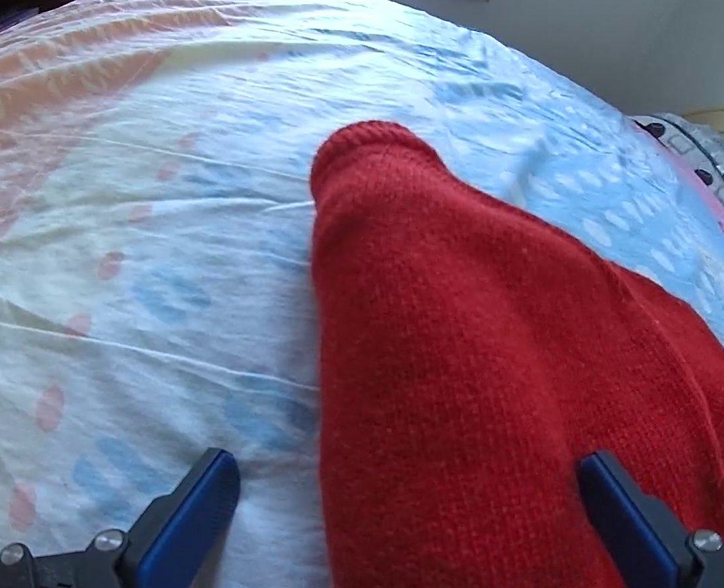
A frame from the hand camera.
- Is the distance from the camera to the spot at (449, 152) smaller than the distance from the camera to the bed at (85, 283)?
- No.
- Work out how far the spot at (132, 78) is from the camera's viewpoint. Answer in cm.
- 22.5 centimetres.
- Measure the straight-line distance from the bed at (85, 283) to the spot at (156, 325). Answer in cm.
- 3.6 centimetres.
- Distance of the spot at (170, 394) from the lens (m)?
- 0.107 metres.
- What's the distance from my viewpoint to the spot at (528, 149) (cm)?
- 35.4 centimetres.
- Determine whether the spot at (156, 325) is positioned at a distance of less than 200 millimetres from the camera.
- Yes.
